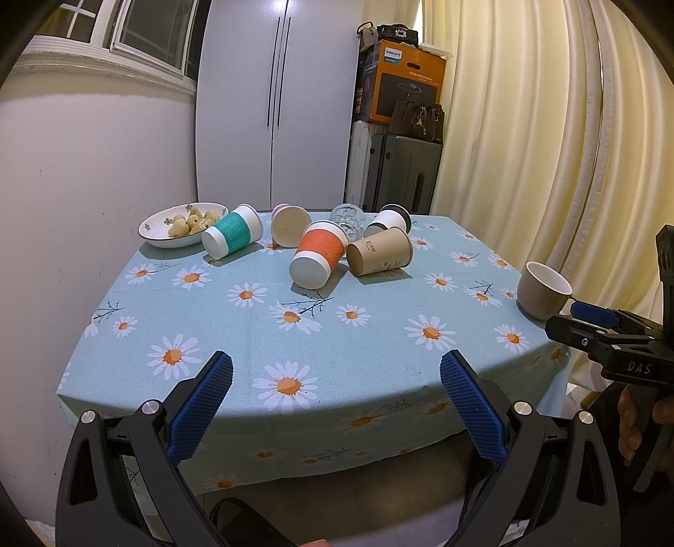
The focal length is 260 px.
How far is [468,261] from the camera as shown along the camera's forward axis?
1.609 ft

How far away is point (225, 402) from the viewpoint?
0.664ft

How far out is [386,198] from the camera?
1306 mm

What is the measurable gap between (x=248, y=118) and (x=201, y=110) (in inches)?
12.64

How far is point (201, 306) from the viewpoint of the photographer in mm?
306

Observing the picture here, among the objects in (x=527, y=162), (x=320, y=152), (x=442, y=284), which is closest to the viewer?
(x=442, y=284)

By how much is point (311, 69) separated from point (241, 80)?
0.436 m

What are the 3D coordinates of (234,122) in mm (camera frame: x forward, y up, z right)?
(1290, 981, -639)

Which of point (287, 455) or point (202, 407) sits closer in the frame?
point (202, 407)

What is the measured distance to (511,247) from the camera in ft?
3.215

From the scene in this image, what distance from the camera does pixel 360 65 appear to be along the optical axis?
1251 millimetres

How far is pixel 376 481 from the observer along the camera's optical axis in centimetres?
47.1

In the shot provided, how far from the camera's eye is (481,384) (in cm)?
7.8

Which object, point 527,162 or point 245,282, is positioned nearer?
point 245,282

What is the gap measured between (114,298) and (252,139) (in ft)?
4.724

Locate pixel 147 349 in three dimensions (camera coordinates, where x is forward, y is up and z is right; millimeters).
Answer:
(232, -77, -218)

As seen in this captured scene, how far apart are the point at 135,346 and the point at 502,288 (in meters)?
0.578
